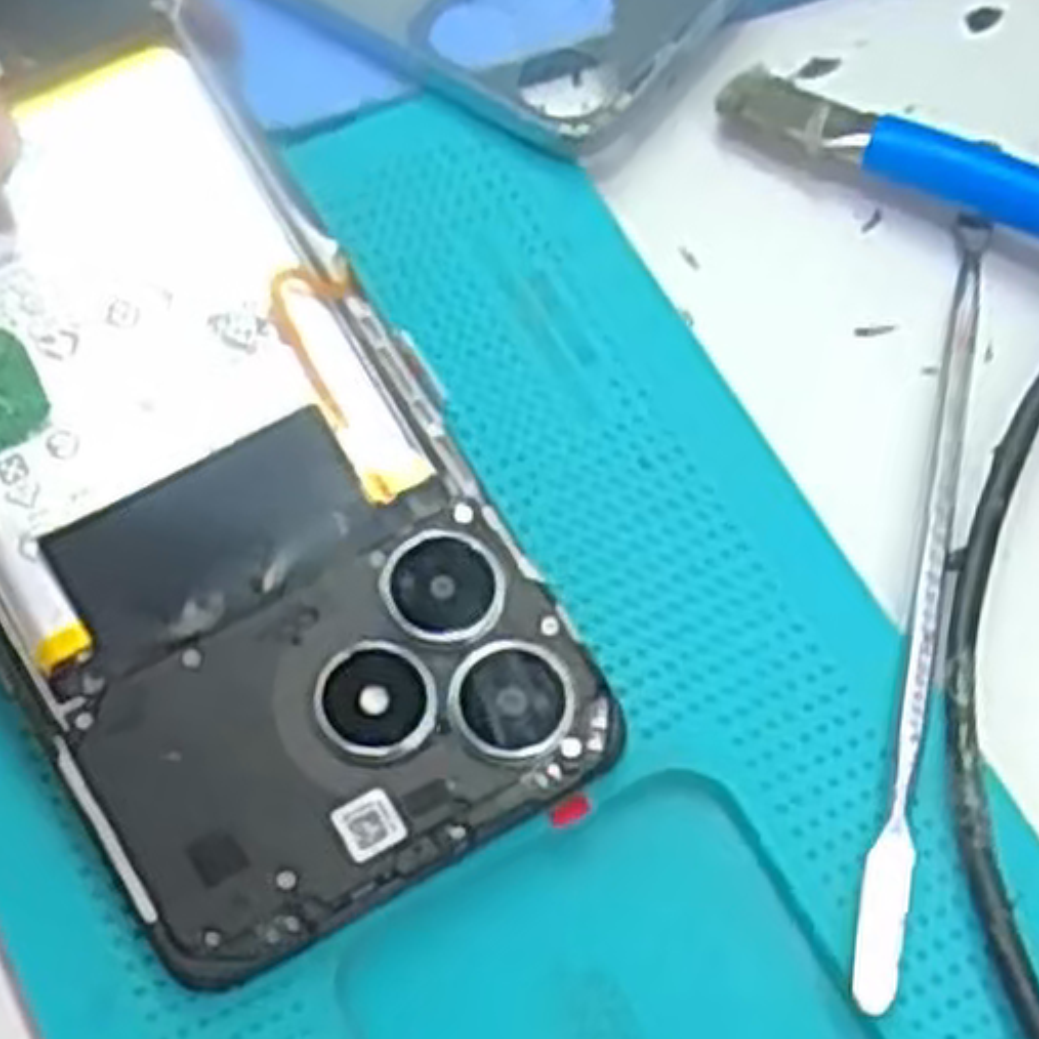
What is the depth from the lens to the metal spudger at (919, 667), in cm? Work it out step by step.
Edges: (970, 221), (868, 1018)
Real span across the line of sight ≈ 12.7 cm
Span in the image = √((970 - 868)² + (1018 - 221)²) = 804 px
Focal length ≈ 1640 px
Distance from the camera = focal length × real span / span in the image = 1640 × 12.7 / 804 = 25.9 cm
